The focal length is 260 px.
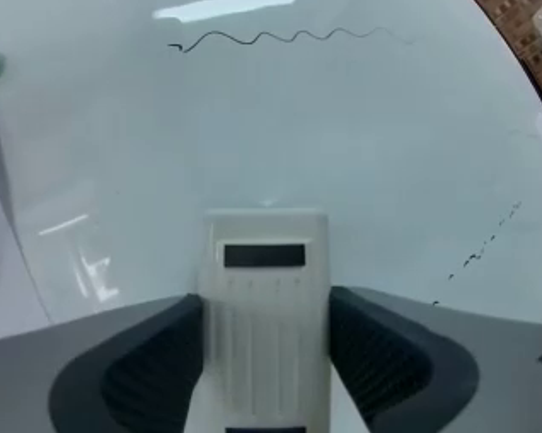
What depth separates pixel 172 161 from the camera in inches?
5.60

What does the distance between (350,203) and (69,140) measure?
0.18 meters

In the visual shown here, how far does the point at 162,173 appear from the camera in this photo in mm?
140

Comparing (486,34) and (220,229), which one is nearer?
(220,229)

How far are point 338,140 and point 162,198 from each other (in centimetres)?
12.7

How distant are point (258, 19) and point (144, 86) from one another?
114mm

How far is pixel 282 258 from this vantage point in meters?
0.10

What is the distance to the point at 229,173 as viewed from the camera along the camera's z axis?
0.499 ft

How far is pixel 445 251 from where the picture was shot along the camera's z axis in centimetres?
20.0

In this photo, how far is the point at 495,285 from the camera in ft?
0.72

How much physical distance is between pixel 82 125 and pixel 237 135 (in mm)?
97

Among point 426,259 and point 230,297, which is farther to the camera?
point 426,259

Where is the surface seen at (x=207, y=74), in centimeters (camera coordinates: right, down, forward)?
(-4.4, -9.7, 15.5)

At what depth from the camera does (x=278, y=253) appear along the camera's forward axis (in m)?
0.10

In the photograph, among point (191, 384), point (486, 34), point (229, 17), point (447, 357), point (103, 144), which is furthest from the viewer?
point (486, 34)

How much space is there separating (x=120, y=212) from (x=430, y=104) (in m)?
0.29

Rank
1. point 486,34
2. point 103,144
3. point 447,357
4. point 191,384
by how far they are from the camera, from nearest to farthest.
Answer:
point 447,357 → point 191,384 → point 103,144 → point 486,34

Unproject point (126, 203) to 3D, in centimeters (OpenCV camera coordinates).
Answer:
(-7.9, -0.5, 13.2)

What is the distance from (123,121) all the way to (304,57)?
5.82 inches

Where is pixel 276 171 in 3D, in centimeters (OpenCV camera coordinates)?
(0.4, -2.9, 16.2)

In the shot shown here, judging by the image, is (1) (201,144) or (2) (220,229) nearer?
(2) (220,229)

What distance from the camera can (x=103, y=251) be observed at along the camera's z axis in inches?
4.92

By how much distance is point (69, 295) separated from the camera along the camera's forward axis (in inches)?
4.58
